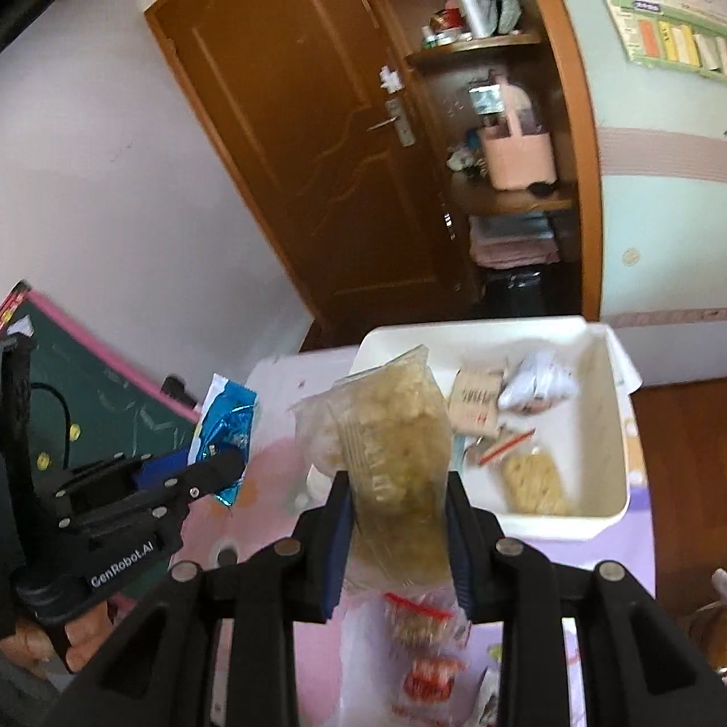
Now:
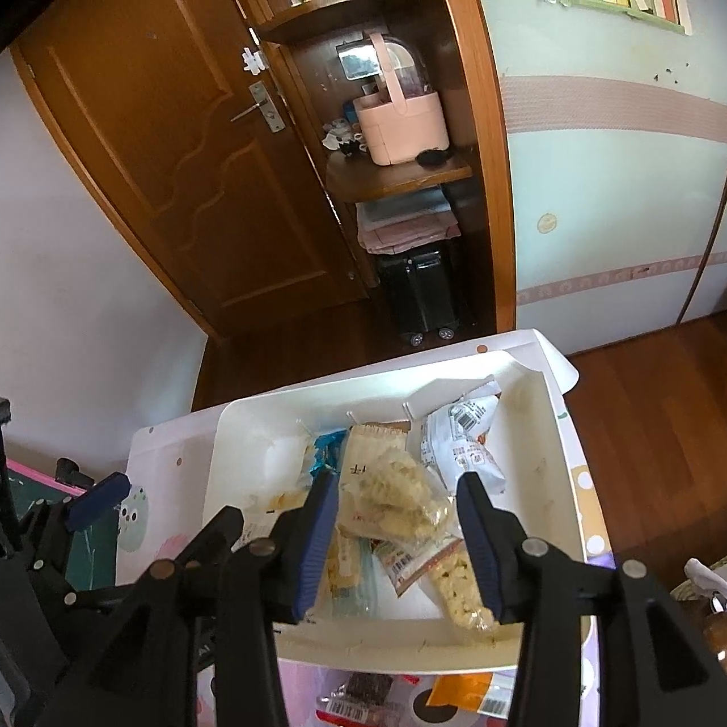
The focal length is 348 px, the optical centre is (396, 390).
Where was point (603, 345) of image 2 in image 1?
[672, 383]
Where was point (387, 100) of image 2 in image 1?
[507, 134]
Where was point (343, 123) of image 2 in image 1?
[466, 148]
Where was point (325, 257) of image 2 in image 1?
[437, 265]
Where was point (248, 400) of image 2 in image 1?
[386, 329]
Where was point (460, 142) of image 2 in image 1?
[565, 178]
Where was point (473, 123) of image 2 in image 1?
[574, 160]
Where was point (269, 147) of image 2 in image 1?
[400, 158]
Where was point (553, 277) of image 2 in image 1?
[633, 307]
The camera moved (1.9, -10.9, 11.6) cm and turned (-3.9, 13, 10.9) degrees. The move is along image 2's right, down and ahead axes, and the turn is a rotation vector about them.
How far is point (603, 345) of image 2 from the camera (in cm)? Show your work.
Same point in image 1: (672, 383)
Lens distortion: too large to triangulate
Estimated depth ~ 105.4 cm
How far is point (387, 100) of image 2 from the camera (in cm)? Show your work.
Same point in image 1: (507, 134)
Lens distortion: too large to triangulate
Estimated depth ~ 53.3 cm
